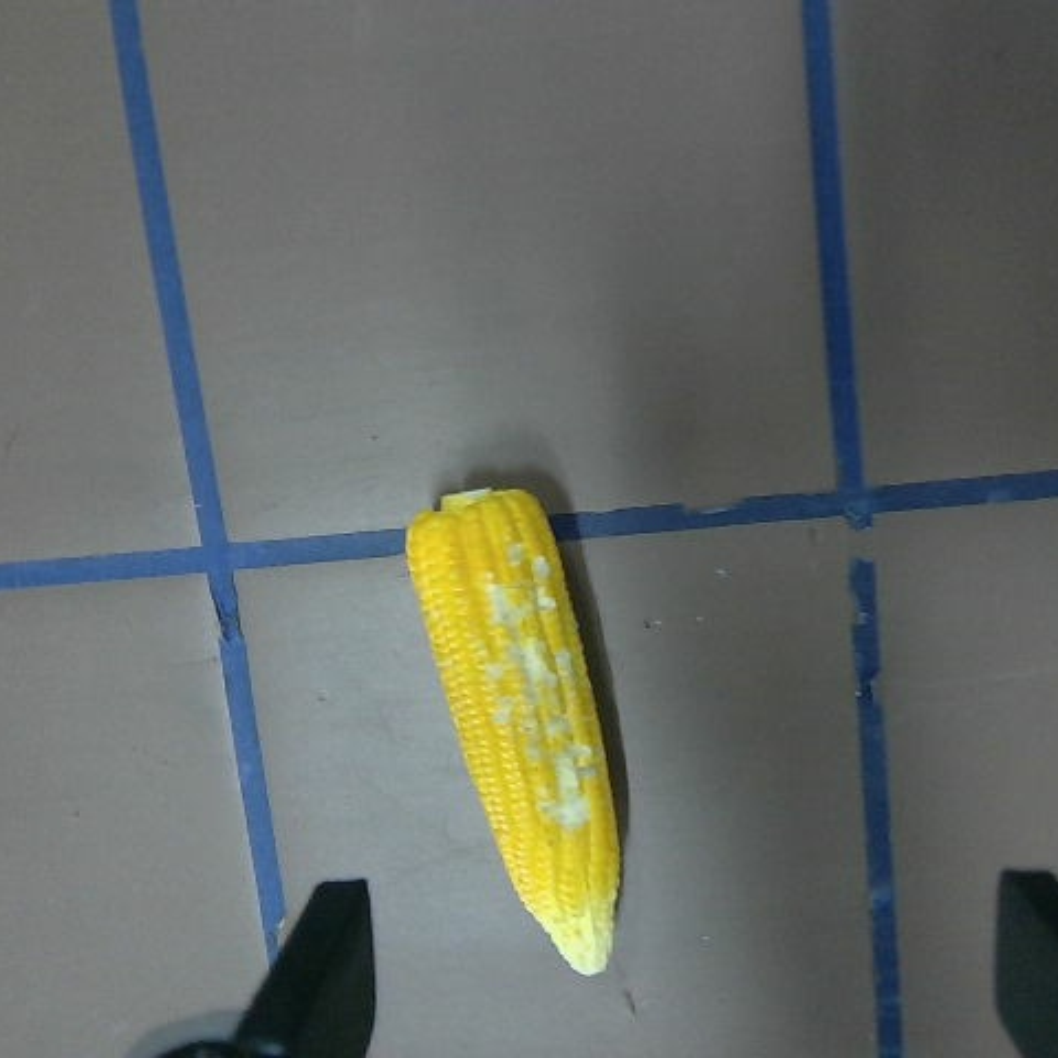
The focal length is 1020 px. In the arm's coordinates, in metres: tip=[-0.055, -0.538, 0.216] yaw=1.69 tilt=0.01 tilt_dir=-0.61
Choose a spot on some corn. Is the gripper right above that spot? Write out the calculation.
Corn: at (486, 563)
Going straight down, the gripper lands at: (639, 612)
Gap right in the image ≈ -0.051 m
Gap up in the image ≈ 0.027 m
Image right, in the arm's axes = (cos(yaw), sin(yaw)) = (cos(1.69), sin(1.69)) = (-0.119, 0.993)
Image up, in the arm's axes = (-sin(yaw), cos(yaw)) = (-0.993, -0.119)
Move = gap right × image right + gap up × image up = -0.051 × (-0.119, 0.993) + 0.027 × (-0.993, -0.119) = (-0.021, -0.054) m
Goal = tip + move = (-0.055, -0.538) + (-0.021, -0.054) = (-0.076, -0.592) m
Distance to move = √((-0.021)² + (-0.054)²) = 0.058 m
Lined up (within 0.02 m)? 0.058 ≥ 0.02, so no
